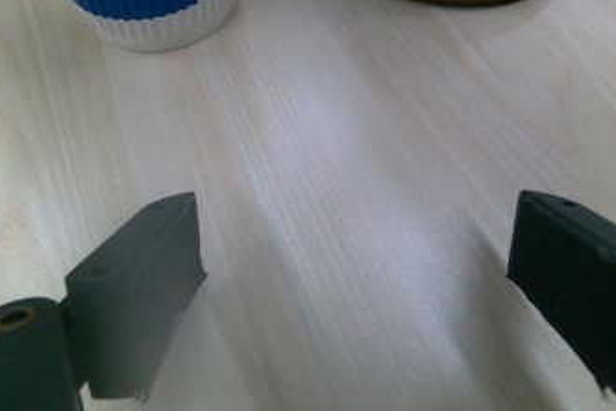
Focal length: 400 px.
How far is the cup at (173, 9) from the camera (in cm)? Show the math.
True size ~ 4.9 cm
Opposite edges: (82, 9), (232, 9)
Size in pixels = 232 - 82 = 150 px
Depth = focal length * true size / size in pixels = 400 * 4.9 / 150 = 13.1 cm
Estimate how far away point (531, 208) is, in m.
0.082
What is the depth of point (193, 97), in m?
0.134
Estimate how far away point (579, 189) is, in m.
0.116
